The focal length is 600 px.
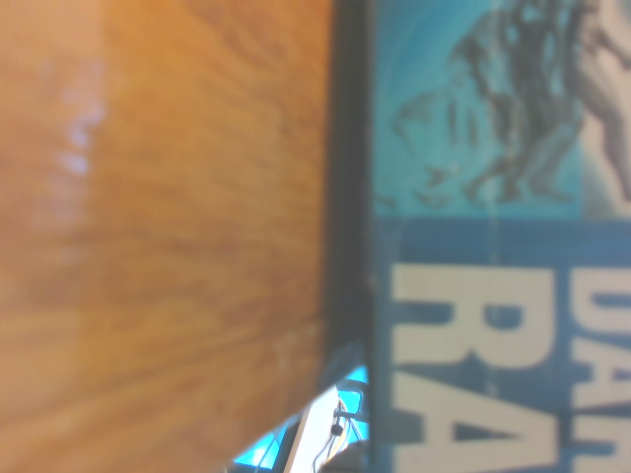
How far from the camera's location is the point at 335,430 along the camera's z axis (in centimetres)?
122.2

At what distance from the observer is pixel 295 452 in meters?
0.984

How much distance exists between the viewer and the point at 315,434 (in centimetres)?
109.6
